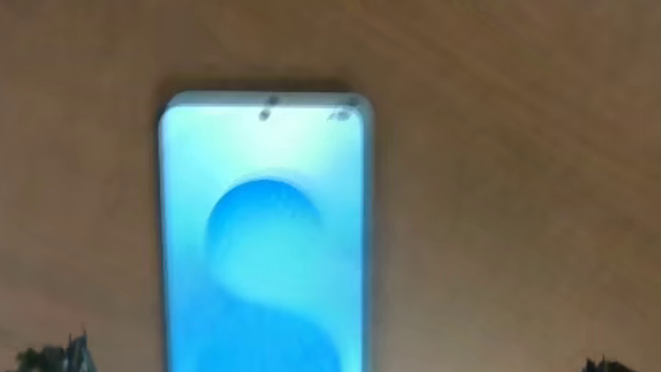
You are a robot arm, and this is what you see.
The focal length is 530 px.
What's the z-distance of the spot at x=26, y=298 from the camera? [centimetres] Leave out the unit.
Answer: 18.9
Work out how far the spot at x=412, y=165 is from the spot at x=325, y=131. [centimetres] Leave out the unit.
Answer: 4.1
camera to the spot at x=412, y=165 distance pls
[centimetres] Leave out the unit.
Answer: 21.1
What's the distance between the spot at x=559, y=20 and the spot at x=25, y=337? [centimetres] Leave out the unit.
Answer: 24.2
